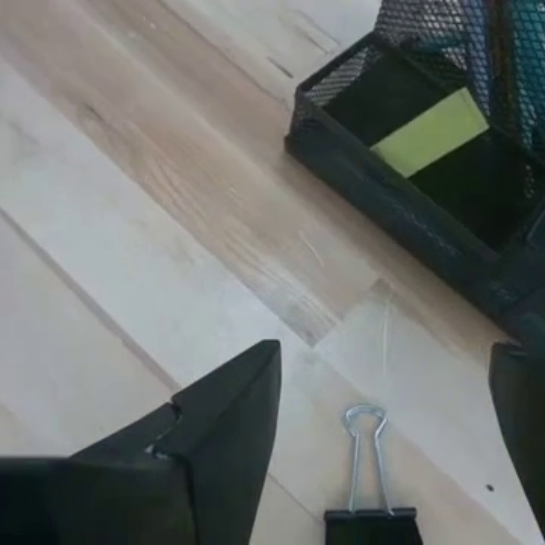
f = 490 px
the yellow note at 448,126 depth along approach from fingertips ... 12.4cm.
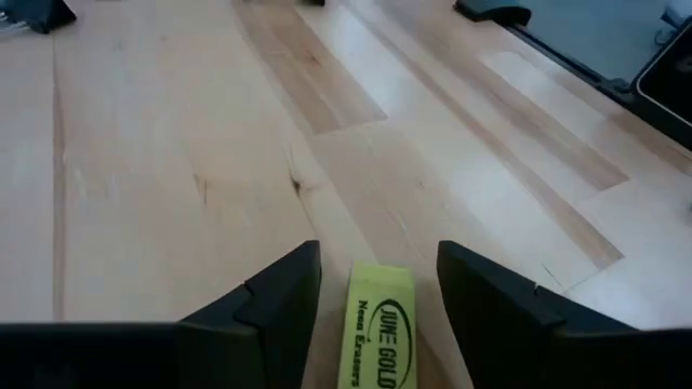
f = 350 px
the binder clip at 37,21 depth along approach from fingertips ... 11.9cm.
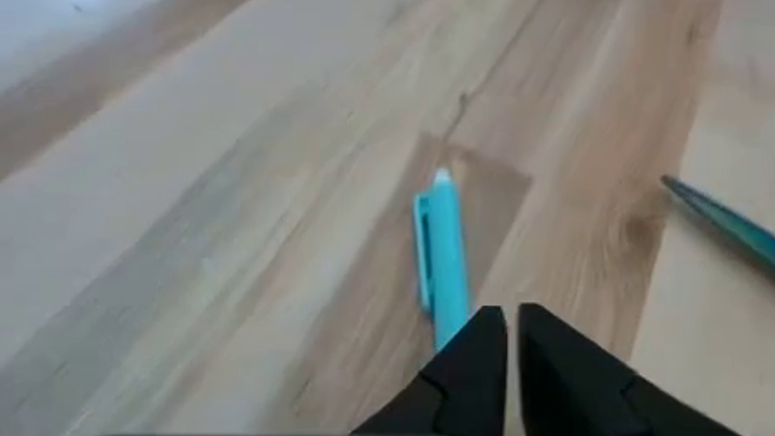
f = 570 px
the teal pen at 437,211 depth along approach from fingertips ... 6.1cm.
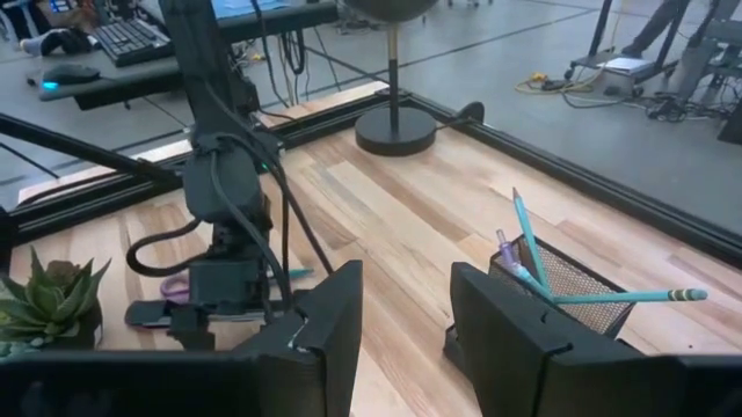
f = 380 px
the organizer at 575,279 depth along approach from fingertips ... 18.6cm.
